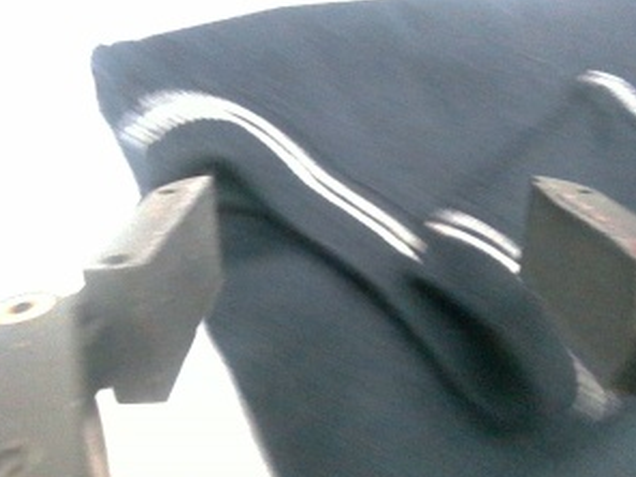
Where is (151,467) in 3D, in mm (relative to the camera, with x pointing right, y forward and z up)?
(-41, 119, -57)

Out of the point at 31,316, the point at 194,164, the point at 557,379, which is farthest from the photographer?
the point at 194,164

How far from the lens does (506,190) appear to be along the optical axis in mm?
164

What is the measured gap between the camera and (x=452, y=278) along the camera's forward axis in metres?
0.142

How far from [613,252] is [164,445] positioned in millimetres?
107

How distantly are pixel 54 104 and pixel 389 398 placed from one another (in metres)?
0.158

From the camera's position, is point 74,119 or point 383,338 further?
point 74,119

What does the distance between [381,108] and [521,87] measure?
6.4 centimetres

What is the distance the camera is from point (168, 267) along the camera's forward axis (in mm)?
84

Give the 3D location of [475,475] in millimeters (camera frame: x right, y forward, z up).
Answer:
(39, 112, -59)

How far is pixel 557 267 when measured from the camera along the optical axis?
93 millimetres

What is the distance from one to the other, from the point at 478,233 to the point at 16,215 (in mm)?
148

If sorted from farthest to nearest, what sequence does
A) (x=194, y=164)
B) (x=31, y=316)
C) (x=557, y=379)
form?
1. (x=194, y=164)
2. (x=557, y=379)
3. (x=31, y=316)

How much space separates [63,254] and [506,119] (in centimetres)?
16.3

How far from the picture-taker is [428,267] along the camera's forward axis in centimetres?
14.4

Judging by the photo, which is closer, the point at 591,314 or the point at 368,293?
the point at 591,314

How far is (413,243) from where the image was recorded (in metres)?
0.148

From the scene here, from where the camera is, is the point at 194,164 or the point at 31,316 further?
the point at 194,164

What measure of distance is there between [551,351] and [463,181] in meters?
0.065

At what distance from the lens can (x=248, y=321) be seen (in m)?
0.131

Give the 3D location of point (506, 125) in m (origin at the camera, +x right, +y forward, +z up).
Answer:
(0.074, 0.178, 0.044)

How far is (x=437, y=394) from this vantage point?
0.402ft

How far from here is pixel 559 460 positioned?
118 mm
